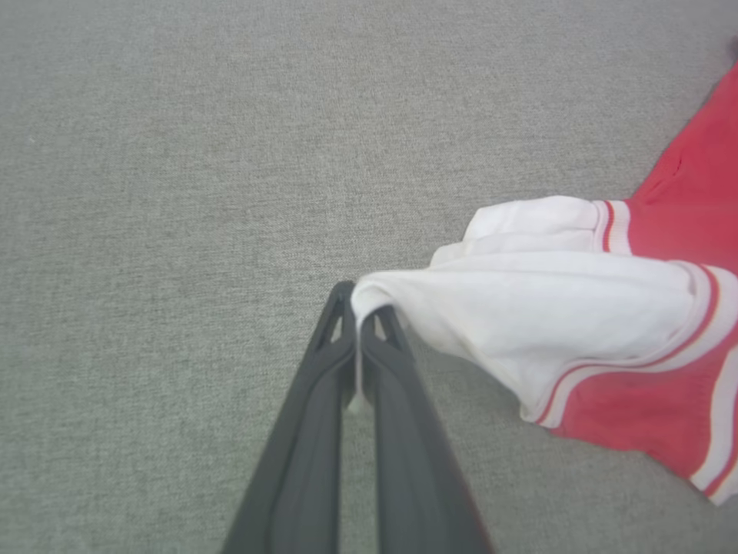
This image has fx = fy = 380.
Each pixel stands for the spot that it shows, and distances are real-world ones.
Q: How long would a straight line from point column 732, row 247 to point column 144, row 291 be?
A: 26.4cm
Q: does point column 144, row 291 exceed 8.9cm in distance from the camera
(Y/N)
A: Y
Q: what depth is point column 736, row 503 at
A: 13.9cm
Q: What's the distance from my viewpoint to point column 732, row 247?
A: 16.5cm
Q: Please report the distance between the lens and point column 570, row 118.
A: 21.6cm
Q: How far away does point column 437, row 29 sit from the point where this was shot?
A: 25.7cm
